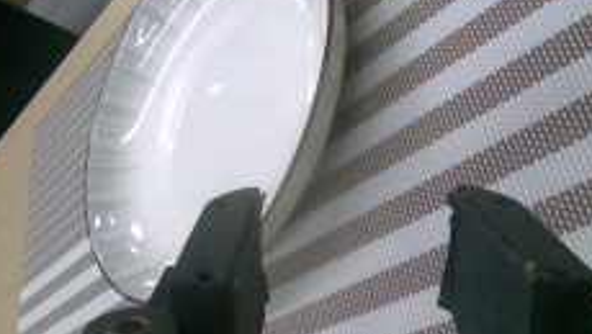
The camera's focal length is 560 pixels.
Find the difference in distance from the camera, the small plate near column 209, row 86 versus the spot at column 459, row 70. That's about 106 mm.
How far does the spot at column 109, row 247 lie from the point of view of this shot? Its depth is about 279 mm.
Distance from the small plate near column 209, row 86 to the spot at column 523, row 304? 244 mm or so.
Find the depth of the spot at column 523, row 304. Estimated at 69 mm.
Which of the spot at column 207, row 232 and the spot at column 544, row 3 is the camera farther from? The spot at column 544, row 3 is deeper.
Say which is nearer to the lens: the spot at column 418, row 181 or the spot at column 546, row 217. The spot at column 546, row 217 is closer to the camera.
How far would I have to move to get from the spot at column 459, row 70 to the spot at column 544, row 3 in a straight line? approx 32 mm
